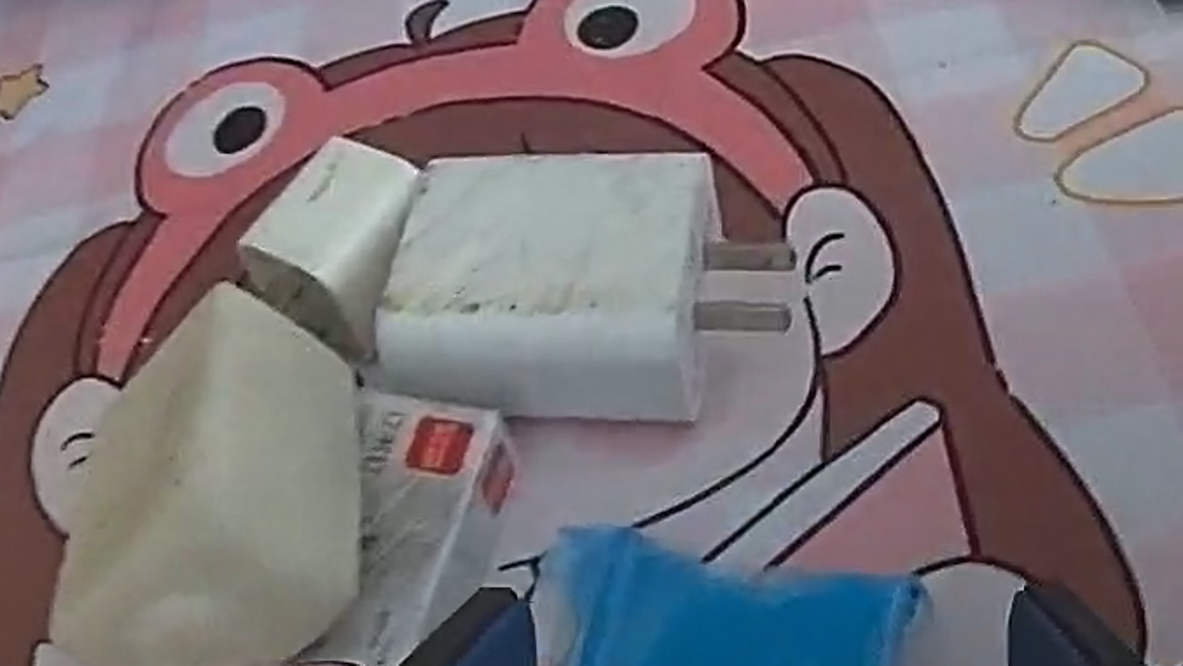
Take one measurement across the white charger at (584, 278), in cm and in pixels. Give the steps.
Actual size ~ 4.5 cm
Edge pixels: (580, 417), (588, 155)
Apparent size = sqrt((588 - 580)**2 + (417 - 155)**2) = 262 px
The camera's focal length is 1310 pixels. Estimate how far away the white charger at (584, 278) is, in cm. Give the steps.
Distance from the camera = focal length * actual size / apparent size = 1310 * 4.5 / 262 = 22.5 cm
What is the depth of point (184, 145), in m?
0.274
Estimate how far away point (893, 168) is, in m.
0.250
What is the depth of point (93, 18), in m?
0.308
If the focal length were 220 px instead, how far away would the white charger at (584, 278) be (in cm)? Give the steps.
Distance from the camera = focal length * actual size / apparent size = 220 * 4.5 / 262 = 3.8 cm
